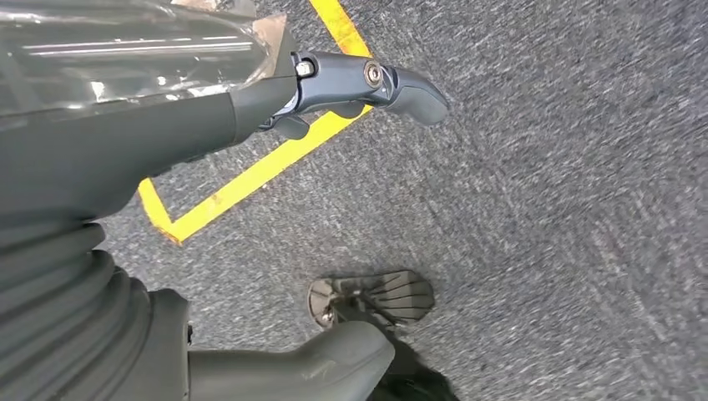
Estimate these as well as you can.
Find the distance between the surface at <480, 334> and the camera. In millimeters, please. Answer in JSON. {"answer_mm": 277}
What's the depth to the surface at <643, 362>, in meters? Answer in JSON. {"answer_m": 0.261}
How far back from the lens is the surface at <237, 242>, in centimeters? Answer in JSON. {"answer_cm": 30.7}
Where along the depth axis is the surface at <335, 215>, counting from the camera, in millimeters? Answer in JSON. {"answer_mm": 294}
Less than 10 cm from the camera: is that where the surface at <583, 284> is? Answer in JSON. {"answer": false}
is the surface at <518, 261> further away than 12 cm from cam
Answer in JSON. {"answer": true}
